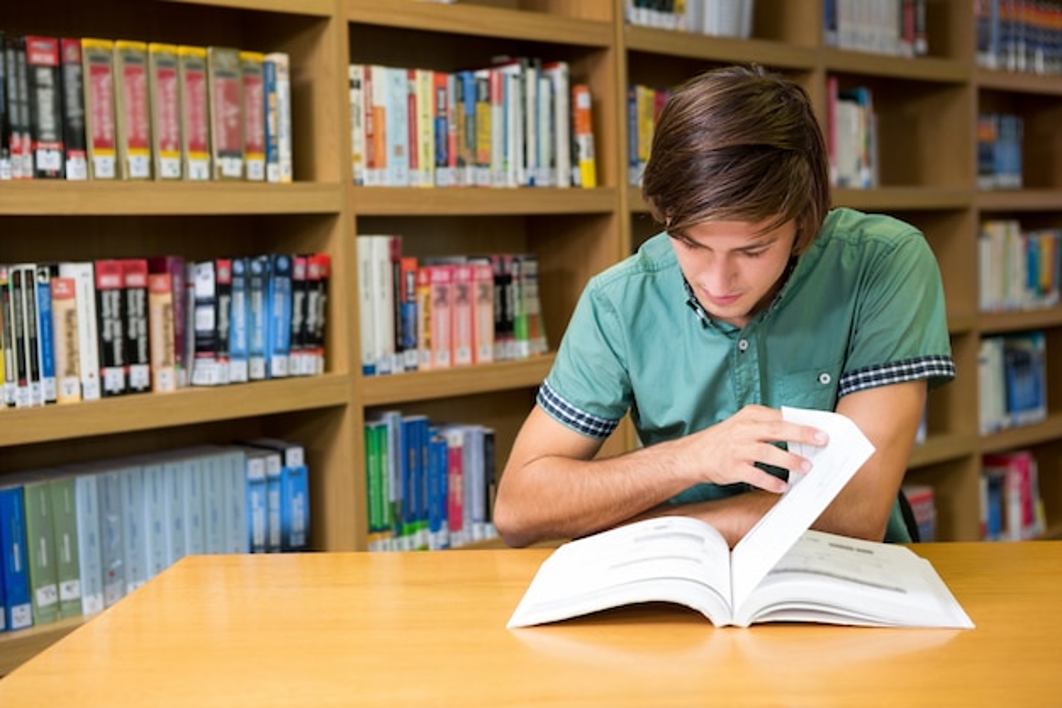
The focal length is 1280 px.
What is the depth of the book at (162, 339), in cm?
237.5
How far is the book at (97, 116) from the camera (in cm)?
226.8
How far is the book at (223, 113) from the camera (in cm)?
243.2
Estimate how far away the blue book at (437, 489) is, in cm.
283.6
